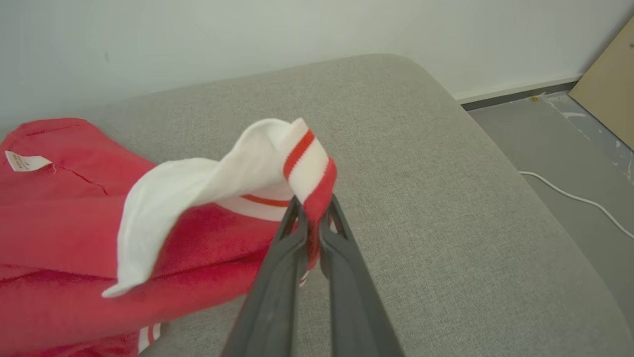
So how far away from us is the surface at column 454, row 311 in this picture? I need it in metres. 0.209 metres.
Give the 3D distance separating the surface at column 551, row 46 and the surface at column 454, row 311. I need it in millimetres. 887 millimetres.
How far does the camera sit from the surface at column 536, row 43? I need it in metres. 0.698 metres.
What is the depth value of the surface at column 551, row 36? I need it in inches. 27.3 inches.
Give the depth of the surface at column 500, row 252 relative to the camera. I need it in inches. 9.4 inches.
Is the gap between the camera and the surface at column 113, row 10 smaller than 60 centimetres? Yes.
